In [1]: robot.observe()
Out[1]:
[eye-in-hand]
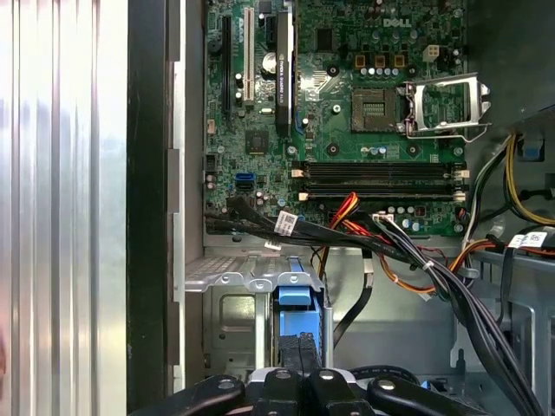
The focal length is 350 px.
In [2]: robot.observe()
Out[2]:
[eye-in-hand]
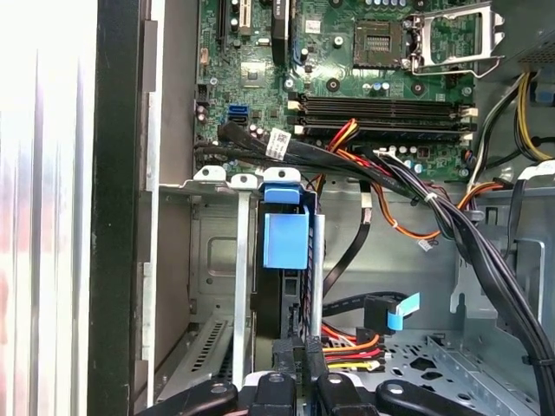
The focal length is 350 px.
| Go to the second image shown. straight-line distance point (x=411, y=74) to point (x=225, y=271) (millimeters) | 243 |
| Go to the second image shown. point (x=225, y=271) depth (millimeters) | 319 |
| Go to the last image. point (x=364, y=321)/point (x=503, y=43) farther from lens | point (x=503, y=43) |
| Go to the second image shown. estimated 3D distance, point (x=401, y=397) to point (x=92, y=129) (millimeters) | 154 |
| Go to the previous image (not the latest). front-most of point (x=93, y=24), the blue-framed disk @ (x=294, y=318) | blue-framed disk @ (x=294, y=318) |
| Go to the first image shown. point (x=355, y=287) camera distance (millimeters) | 339 |
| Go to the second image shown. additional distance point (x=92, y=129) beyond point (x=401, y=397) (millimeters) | 50 |
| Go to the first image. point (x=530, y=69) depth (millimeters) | 248 |
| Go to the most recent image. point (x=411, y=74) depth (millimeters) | 302 |
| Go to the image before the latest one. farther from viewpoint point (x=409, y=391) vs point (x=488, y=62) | point (x=488, y=62) |
